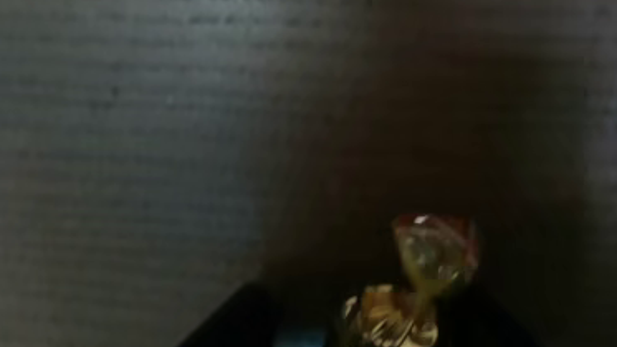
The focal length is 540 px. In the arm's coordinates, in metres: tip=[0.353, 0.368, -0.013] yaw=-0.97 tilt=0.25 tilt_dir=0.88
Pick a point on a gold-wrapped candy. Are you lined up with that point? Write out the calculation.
Gold-wrapped candy: at (404, 303)
Spot straight below the gripper: (371, 285)
Offset right in the image ≈ 0.006 m
Offset up in the image ≈ 0.007 m, ignoring height (the point only appears below the landing spot because of the viewpoint)
Image right, in the arm's axes = (cos(yaw), sin(yaw)) = (cos(-0.97), sin(-0.97)) = (0.565, -0.825)
Image up, in the arm's axes = (-sin(yaw), cos(yaw)) = (0.825, 0.565)
Move = offset right * image right + offset up * image up = 0.006 * (0.565, -0.825) + 0.007 * (0.825, 0.565) = (0.009, -0.001) m
Goal = tip + move = (0.353, 0.368) + (0.009, -0.001) = (0.362, 0.367) m
Distance to move = sqrt(0.009^2 + (-0.001)^2) = 0.009 m
Lined up (within 0.02 m)? 0.009 < 0.02, so yes
